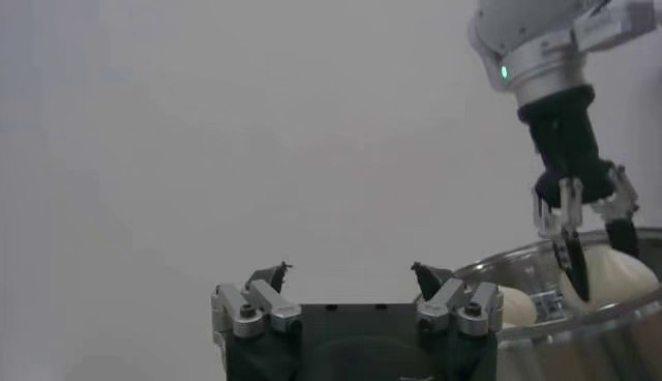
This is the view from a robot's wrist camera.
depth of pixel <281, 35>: 72.0 cm
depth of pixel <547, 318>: 45.0 cm
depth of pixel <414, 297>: 71.6 cm
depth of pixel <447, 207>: 74.7 cm
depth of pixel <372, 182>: 72.7 cm
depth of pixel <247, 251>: 67.8 cm
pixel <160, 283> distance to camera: 65.2 cm
